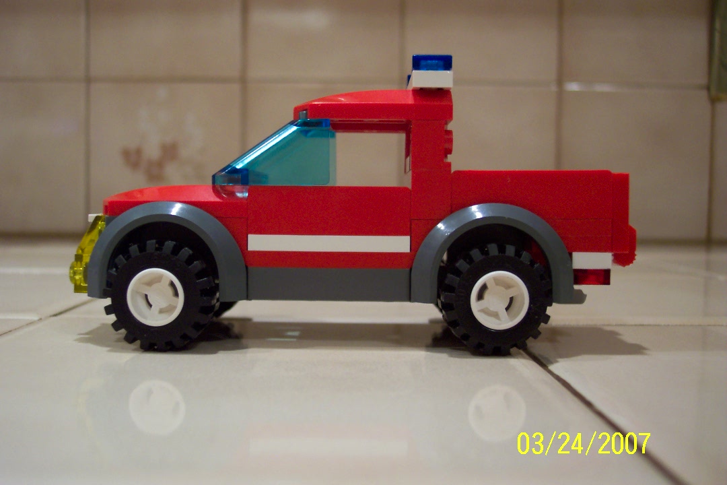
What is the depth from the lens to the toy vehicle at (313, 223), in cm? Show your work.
Opposite edges: (76, 248), (636, 255)
True size across the view ~ 12.1 cm
Size in pixels = sqrt((636 - 76)**2 + (255 - 248)**2) = 560 px
Focal length ~ 770 px
Distance from the camera = focal length * true size / size in pixels = 770 * 12.1 / 560 = 16.6 cm
